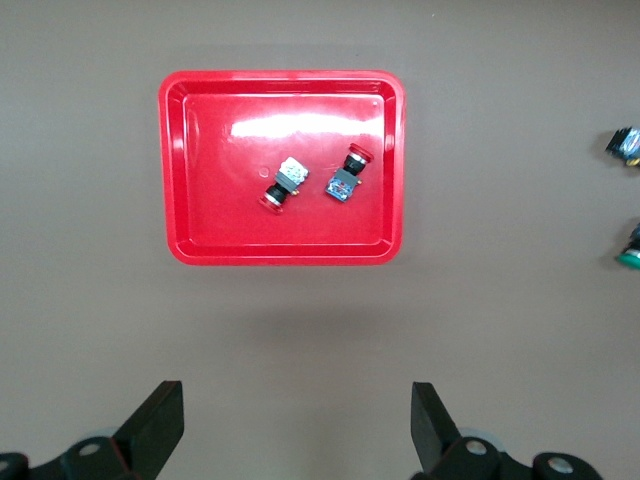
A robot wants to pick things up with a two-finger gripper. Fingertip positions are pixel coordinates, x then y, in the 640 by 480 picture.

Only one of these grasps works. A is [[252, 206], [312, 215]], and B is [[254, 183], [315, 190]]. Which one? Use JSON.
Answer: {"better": "B", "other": "slips"}

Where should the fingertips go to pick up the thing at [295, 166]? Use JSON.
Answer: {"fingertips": [[268, 175], [301, 200]]}

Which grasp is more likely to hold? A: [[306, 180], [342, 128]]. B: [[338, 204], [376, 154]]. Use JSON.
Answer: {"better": "B", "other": "misses"}

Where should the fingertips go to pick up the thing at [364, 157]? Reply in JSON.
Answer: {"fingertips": [[332, 163], [366, 183]]}

